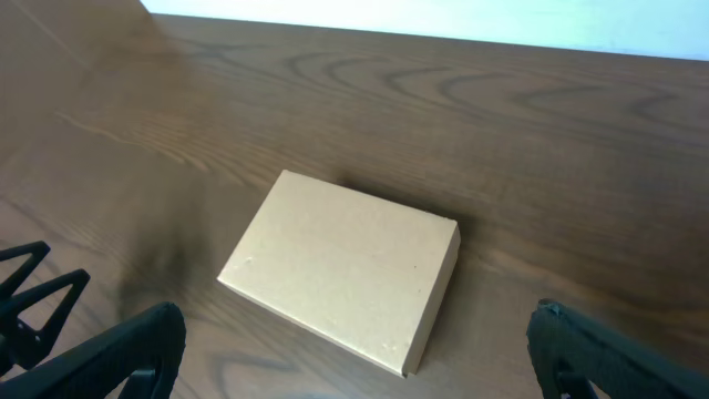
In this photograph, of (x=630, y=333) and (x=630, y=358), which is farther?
(x=630, y=333)

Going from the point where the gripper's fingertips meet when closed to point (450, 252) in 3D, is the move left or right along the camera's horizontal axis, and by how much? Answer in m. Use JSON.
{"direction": "right", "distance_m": 0.091}

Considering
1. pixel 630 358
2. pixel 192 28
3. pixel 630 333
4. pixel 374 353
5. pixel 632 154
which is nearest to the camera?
pixel 630 358

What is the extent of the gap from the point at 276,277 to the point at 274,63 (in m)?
0.465

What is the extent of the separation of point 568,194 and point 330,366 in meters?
0.326

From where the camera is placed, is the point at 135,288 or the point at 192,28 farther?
the point at 192,28

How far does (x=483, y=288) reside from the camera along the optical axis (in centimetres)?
38.1

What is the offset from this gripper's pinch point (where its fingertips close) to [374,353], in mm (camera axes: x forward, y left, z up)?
(187, -19, -87)

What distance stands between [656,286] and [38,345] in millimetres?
575

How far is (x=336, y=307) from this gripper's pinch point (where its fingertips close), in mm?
220

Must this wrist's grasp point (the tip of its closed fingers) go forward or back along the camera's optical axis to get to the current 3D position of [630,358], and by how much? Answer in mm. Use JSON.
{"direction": "back", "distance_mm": 32}

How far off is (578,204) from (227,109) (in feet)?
1.820

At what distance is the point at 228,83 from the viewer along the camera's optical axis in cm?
67.1

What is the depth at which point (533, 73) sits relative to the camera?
1.641ft

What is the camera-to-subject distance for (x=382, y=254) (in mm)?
320

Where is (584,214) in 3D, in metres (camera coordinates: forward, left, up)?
(0.390, -0.255, -0.018)

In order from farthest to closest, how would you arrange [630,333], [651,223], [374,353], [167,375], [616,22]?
[616,22]
[651,223]
[630,333]
[374,353]
[167,375]

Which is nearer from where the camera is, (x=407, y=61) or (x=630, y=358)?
(x=630, y=358)

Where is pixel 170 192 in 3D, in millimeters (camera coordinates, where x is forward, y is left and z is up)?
(574, 290, 9)

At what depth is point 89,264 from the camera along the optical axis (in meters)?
0.544

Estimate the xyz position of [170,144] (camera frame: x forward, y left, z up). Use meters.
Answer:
(0.631, 0.319, 0.094)

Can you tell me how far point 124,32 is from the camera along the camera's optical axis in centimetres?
88.3

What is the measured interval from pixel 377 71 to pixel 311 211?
32.1cm

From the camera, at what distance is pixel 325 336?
305 millimetres

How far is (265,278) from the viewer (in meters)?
0.337

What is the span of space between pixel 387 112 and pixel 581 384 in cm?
48.4

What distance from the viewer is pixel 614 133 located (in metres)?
0.426
